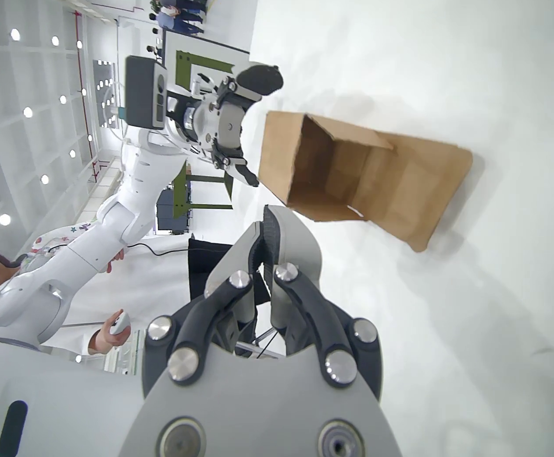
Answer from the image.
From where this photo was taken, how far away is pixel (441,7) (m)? The distance from the camera to pixel (441,7) is 0.126 m.
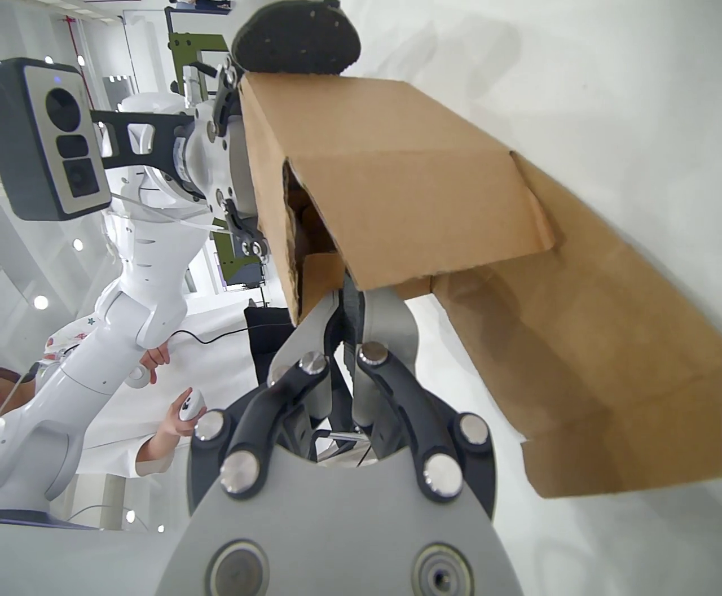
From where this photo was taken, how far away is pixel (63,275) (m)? The distance from the camera to pixel (63,275) is 4.356 m.
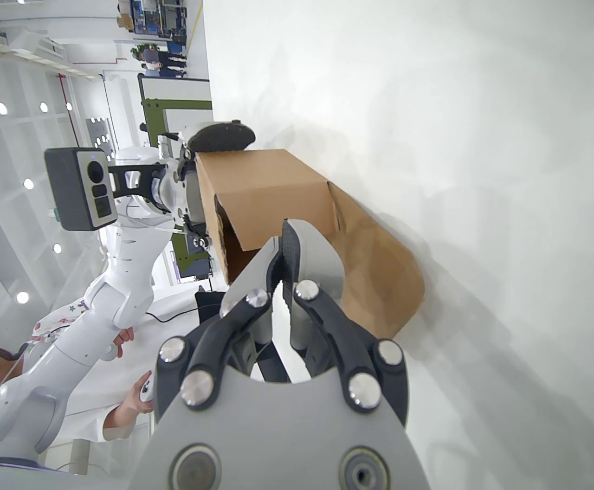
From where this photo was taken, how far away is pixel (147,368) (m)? The distance from the camera to pixel (147,368) is 0.680 m.
